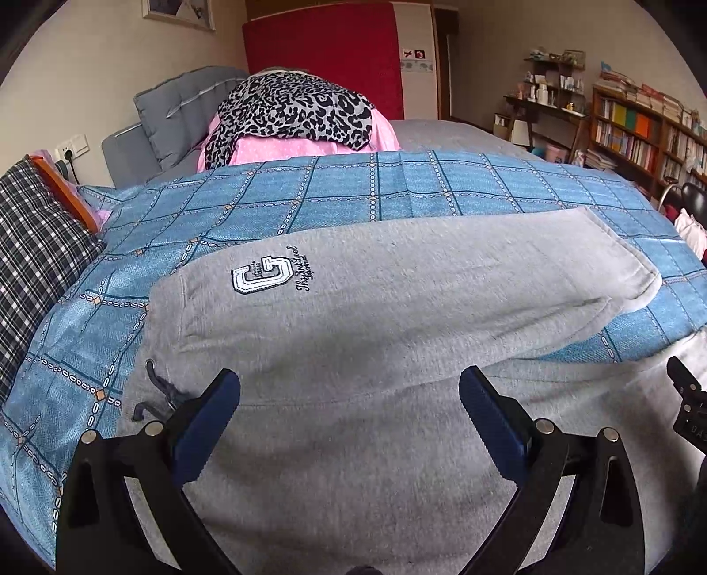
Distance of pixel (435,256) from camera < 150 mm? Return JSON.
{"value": false}
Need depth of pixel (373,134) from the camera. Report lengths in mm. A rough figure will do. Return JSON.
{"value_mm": 813}
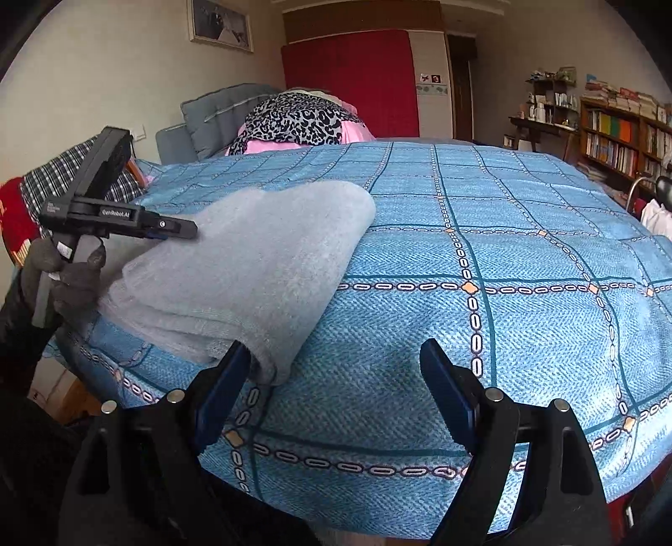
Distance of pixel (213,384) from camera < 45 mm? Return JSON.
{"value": false}
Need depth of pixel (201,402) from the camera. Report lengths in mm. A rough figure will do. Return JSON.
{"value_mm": 67}
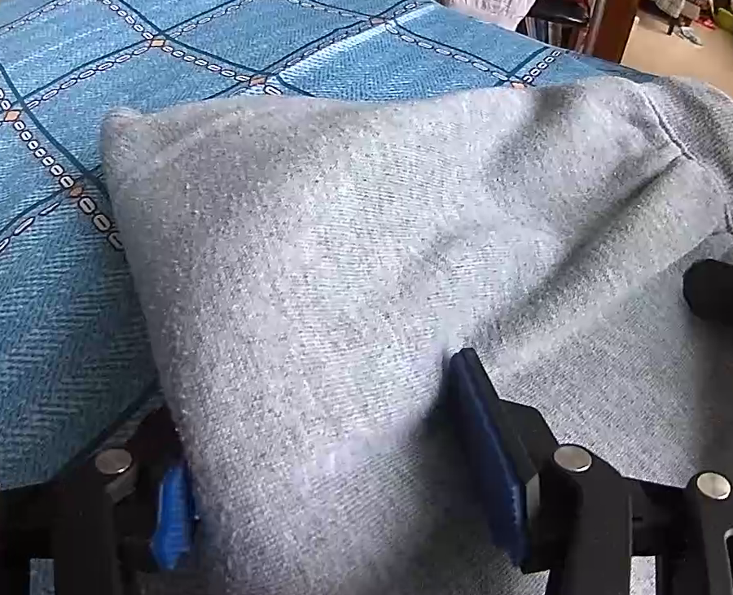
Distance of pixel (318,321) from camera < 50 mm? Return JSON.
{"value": false}
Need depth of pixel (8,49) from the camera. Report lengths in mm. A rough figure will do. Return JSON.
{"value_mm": 270}
